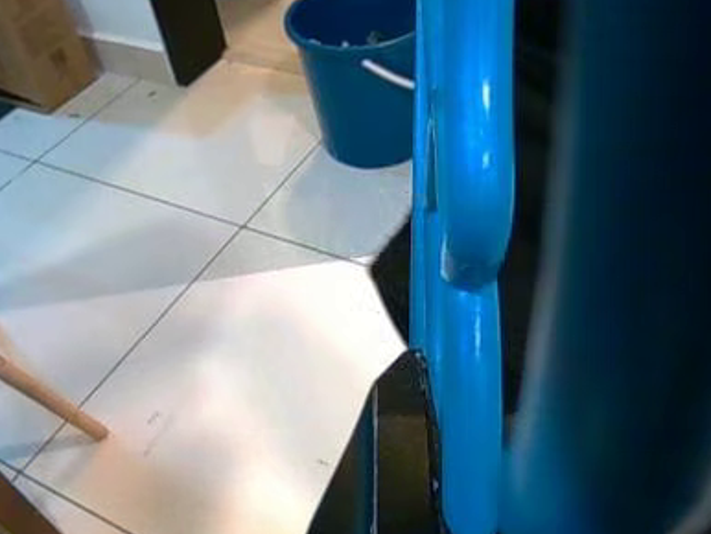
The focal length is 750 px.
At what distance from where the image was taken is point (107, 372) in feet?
3.586

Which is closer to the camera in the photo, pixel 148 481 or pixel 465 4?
pixel 465 4

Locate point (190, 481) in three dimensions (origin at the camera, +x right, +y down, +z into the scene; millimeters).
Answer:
(-199, 258, 903)

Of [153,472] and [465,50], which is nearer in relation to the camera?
[465,50]

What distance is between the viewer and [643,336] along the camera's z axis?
0.236 ft

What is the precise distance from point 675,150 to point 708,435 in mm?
28

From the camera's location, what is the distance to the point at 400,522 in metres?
0.068

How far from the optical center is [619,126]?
71 mm

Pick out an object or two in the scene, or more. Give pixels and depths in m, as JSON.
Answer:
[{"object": "smooth blue bar", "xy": [461, 207], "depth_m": 0.066}, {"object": "blue bucket", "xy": [371, 61], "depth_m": 1.117}]

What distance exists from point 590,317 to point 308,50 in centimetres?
112.7

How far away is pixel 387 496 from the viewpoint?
2.75 inches

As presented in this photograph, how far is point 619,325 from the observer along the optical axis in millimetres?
73

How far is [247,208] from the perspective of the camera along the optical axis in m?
1.230

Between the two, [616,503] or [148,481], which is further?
[148,481]

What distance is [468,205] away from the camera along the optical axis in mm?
66

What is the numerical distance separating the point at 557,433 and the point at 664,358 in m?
0.013

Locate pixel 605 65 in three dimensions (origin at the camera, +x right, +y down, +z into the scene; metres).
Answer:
(0.024, -0.020, 0.072)

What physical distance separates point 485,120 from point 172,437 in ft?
3.107
